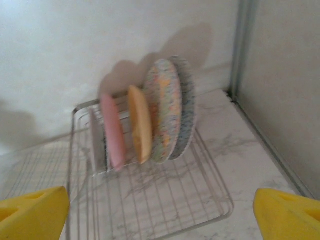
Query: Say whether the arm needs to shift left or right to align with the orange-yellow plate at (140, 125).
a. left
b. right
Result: a.
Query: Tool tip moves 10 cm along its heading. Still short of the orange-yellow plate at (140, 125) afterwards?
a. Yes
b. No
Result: a.
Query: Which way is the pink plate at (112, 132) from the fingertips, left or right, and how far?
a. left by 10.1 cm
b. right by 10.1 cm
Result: a.
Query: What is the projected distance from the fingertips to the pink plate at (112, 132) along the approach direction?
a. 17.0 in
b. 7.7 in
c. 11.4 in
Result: c.
